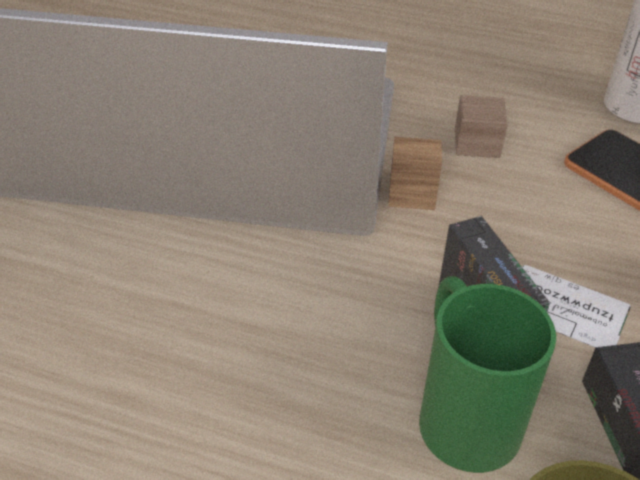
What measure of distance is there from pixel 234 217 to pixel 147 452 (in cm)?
22.0

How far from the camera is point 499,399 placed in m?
0.461

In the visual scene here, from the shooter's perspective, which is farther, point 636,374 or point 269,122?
point 269,122

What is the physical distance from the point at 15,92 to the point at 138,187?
12.3 centimetres

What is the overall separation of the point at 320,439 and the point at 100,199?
0.941 feet

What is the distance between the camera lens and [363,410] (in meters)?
0.549

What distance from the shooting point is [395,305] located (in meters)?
0.617

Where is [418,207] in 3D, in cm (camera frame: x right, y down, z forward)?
(8.4, -2.8, 69.5)

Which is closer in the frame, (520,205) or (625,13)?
(520,205)

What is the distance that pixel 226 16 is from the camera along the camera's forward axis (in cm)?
92.8

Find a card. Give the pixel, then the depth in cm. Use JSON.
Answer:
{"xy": [581, 310], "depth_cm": 61.6}

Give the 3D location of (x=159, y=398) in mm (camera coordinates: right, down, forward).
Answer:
(-109, 108, 554)

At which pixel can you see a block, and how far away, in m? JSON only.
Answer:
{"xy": [415, 173], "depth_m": 0.670}

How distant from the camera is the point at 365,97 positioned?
528mm

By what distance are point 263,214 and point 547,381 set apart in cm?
25.6

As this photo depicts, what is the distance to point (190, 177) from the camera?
63.4 cm

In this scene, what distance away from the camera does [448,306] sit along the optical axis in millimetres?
485

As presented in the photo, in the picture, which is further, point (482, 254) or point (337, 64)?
point (482, 254)

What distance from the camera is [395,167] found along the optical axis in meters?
0.667
